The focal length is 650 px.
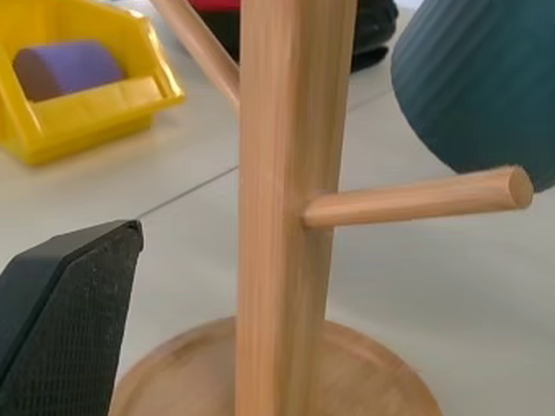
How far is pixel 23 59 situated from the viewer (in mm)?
488

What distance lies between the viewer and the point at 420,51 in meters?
0.204

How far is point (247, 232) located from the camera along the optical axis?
182mm

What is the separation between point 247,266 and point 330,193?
0.111 ft

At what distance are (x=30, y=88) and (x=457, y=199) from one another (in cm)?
42.5

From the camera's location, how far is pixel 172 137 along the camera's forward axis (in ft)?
1.538

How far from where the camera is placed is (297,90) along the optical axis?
154mm

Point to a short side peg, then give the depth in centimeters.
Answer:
[417,199], 14.3 centimeters

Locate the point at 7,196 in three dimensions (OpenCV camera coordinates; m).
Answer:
(-0.162, -0.007, 0.393)

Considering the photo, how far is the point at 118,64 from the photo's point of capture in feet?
1.626

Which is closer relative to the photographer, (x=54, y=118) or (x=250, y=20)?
(x=250, y=20)

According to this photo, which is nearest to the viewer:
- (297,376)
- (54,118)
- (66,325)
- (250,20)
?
(66,325)

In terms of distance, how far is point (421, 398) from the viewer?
25.1 centimetres

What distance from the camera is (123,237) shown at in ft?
0.316

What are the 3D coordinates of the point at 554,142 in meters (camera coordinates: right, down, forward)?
(0.082, -0.019, 0.186)

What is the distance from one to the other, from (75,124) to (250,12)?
0.291 meters

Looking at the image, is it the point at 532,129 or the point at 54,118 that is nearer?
the point at 532,129

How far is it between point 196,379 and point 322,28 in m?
0.162
